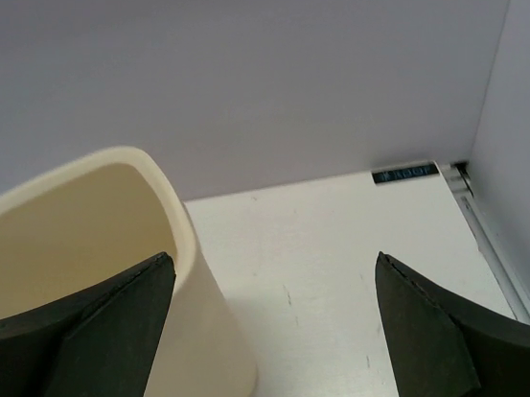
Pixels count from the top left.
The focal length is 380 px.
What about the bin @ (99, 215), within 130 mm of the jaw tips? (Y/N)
N
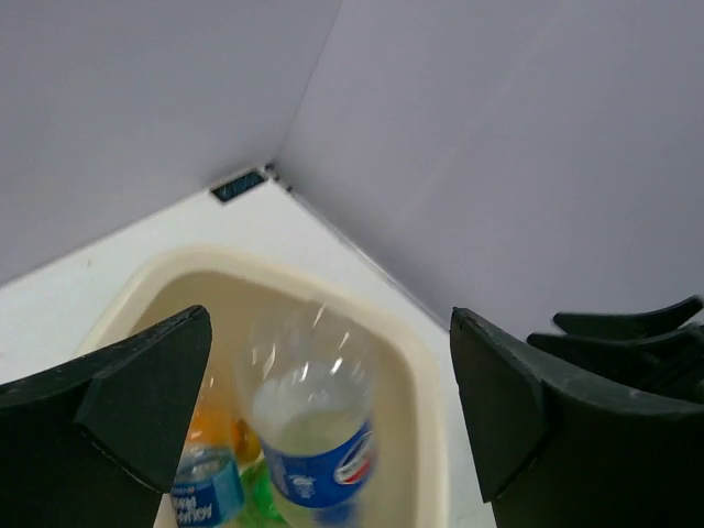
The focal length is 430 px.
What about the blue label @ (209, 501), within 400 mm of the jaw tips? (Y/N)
Y
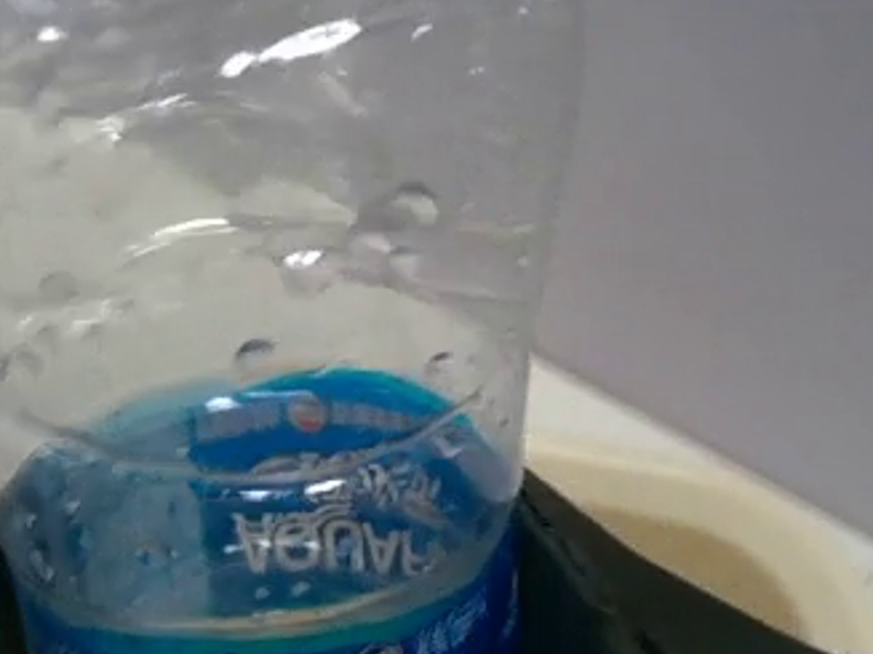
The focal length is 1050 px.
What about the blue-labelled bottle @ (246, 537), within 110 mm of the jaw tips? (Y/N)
Y
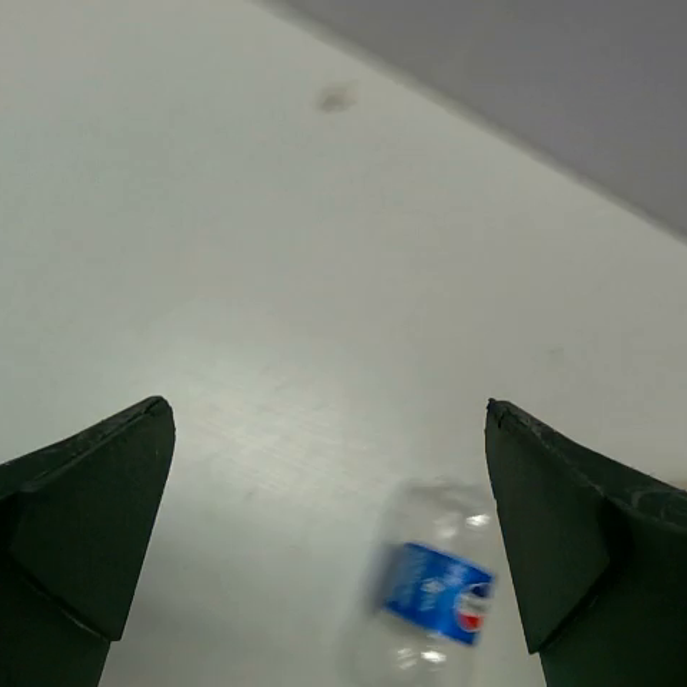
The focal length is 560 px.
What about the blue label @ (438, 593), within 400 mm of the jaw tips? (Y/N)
Y
